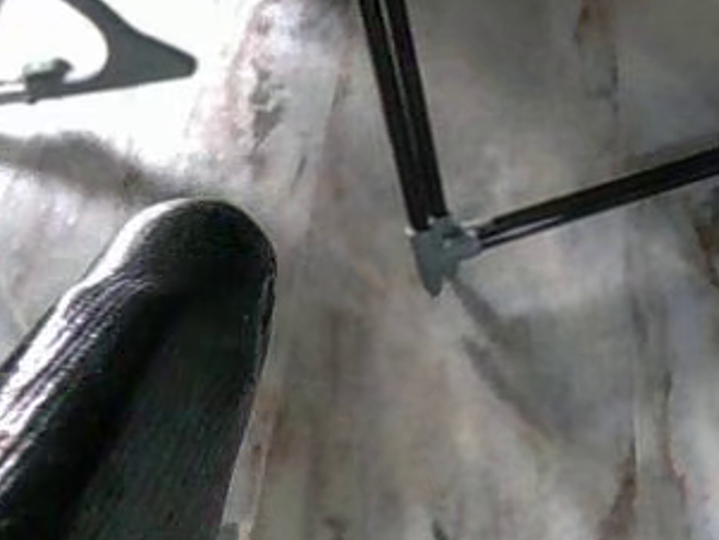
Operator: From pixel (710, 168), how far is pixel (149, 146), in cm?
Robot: Somewhere around 53.1 centimetres.
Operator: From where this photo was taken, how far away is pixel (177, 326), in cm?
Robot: About 8.0 centimetres from the camera.
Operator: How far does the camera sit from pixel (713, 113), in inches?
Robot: It's about 36.5 inches away.
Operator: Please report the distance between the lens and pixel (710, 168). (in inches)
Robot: It's about 32.9 inches away.
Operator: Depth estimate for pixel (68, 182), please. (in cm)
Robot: I'd estimate 95.9 centimetres.
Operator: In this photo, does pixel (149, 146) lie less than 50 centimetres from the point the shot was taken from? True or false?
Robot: False
